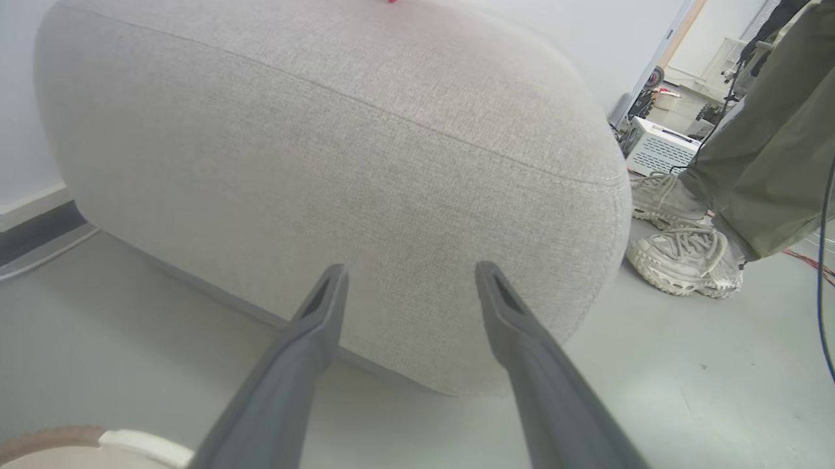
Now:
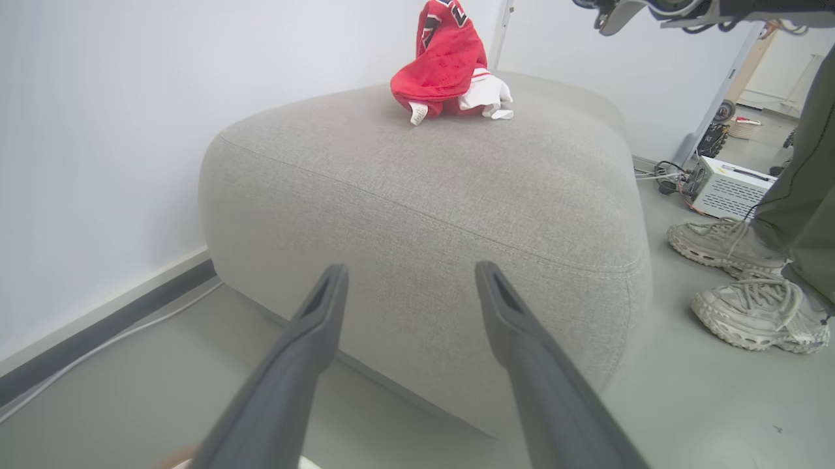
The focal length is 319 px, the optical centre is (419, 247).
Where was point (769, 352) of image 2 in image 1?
[691, 297]
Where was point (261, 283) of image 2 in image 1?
[132, 216]
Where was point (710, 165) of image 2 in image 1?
[642, 124]
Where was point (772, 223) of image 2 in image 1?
[704, 172]
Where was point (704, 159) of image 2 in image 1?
[637, 119]
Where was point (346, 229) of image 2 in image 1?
[241, 123]
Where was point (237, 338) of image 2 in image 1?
[116, 297]
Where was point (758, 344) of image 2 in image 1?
[683, 289]
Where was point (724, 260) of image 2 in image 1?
[653, 213]
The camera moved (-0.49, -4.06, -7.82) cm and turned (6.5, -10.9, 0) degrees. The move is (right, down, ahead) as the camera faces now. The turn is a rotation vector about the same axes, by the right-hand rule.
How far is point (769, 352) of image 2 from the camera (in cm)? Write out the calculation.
Same point in image 1: (691, 297)
Lens distortion: too large to triangulate
Depth ≈ 64.9 cm
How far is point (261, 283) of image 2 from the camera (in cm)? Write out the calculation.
Same point in image 1: (132, 216)
Lens distortion: too large to triangulate
Depth ≈ 41.7 cm
